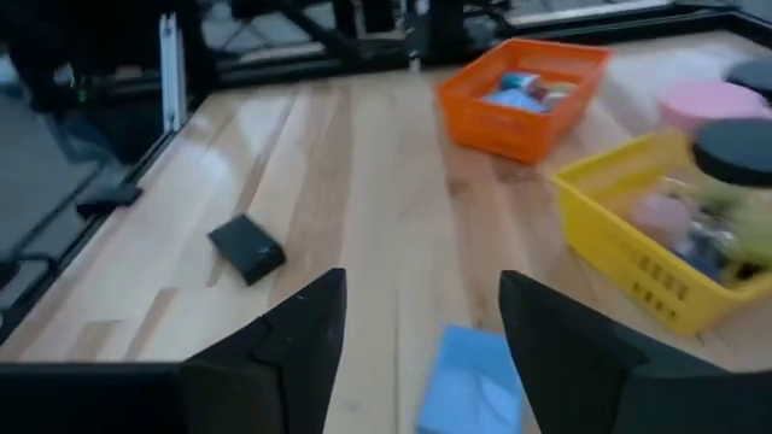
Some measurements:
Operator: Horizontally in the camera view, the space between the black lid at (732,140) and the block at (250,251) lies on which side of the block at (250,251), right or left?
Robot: right
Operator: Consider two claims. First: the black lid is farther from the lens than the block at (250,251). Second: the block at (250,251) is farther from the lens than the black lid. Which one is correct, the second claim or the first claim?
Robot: the second claim
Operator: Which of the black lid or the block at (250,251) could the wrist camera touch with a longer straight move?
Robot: the block
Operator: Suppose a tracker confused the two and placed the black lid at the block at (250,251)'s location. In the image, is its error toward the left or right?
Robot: left
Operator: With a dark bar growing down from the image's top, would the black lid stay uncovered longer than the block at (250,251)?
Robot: no
